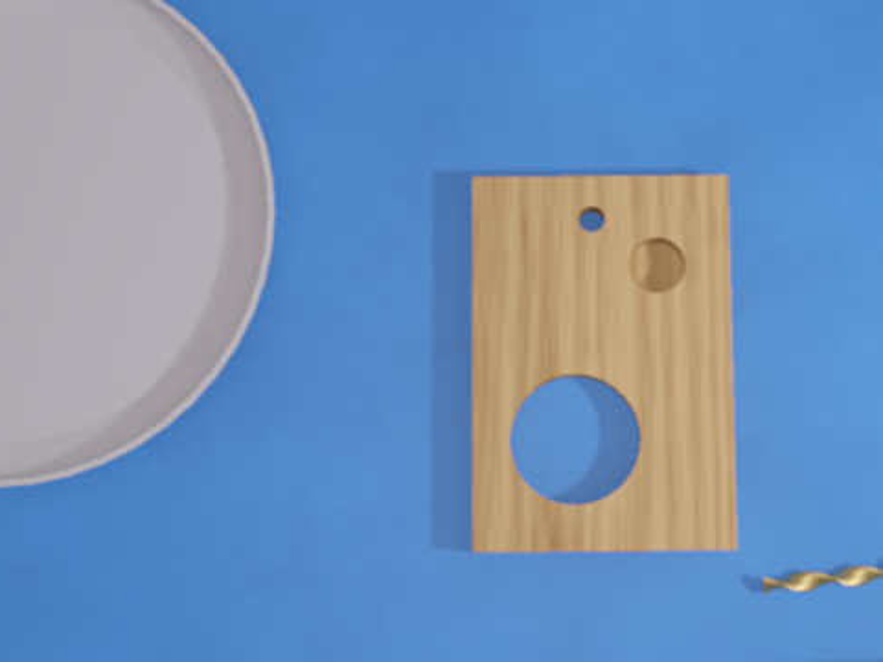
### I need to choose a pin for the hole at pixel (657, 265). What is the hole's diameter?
18 mm

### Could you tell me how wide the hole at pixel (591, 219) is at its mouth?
9 mm

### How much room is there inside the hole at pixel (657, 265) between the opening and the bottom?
8 mm

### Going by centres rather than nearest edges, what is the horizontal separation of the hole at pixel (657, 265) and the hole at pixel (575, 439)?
61 mm

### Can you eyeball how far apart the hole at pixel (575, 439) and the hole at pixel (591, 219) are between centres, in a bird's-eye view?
70 mm

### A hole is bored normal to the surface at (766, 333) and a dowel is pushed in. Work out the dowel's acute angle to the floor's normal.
0 deg

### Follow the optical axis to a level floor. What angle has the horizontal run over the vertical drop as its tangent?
9 deg

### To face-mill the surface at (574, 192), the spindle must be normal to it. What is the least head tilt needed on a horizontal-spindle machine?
90 deg

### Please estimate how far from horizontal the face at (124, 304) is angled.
0 deg

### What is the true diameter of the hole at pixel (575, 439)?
41 mm

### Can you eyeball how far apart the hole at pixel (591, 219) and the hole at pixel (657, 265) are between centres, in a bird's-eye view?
25 mm

